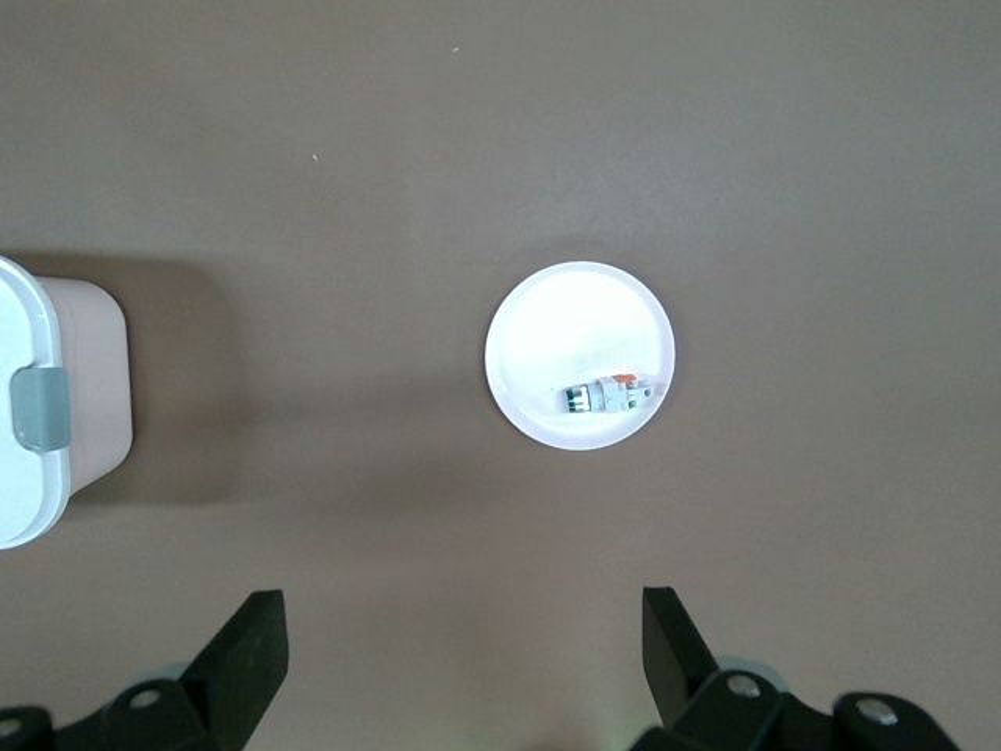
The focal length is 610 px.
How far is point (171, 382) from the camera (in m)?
0.615
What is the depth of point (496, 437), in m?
0.621
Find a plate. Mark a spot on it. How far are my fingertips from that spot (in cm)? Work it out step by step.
Where the fingertips would meet: at (464, 598), depth ≈ 16.4 cm
Plate: at (582, 321), depth ≈ 59.9 cm
Ahead = object depth − fingertip depth = 59.9 − 16.4 = 43.5 cm
Right of the fingertips ≈ 8.8 cm
Down from the fingertips ≈ -11.6 cm
Total distance = √(ahead² + right² + down²) = √(43.5² + 8.8² + (-11.6)²) = 45.9 cm
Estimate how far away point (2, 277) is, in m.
0.446
